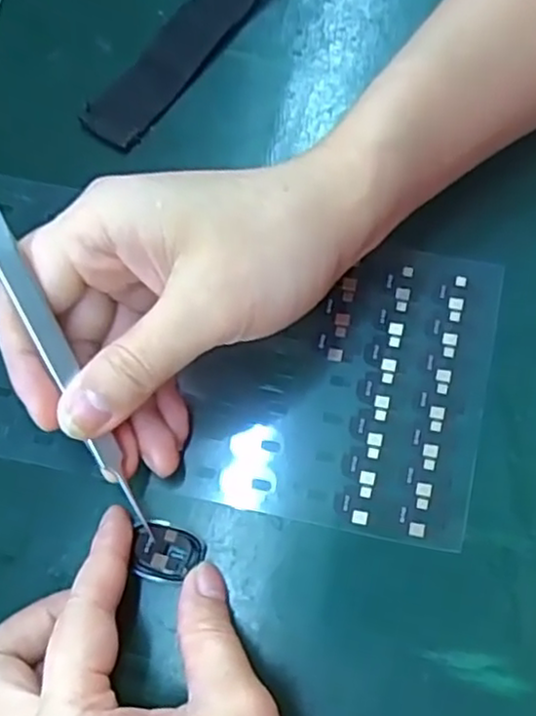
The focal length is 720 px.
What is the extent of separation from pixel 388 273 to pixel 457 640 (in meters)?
0.14

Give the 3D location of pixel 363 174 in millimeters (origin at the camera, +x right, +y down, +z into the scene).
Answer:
(30, -56, 233)

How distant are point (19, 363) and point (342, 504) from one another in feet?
0.39

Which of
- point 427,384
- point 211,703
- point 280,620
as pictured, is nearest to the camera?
point 211,703

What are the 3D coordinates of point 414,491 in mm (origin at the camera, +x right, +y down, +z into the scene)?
(53, 48, 255)

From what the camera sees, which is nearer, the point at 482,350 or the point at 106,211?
the point at 106,211

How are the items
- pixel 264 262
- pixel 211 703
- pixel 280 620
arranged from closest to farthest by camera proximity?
pixel 211 703 → pixel 264 262 → pixel 280 620

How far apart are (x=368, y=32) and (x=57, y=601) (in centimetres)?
26.2

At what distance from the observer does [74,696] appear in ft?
0.60

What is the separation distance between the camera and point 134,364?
0.22m

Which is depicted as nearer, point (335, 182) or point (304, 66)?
point (335, 182)

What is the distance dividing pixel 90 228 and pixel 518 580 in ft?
0.60

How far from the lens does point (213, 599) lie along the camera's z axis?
0.23 m

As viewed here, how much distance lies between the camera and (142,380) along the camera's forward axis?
22.3 centimetres

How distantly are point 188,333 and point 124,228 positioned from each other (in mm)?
35

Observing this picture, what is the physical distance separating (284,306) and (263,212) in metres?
0.03

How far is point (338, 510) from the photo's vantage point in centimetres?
25.4

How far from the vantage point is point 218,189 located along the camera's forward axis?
226mm

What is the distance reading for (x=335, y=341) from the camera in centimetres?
27.6

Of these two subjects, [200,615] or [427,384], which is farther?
[427,384]

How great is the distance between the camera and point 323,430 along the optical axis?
10.39 inches

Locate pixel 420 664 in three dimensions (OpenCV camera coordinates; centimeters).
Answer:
(5.3, 10.5, 23.3)

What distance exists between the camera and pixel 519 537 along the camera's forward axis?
247 millimetres
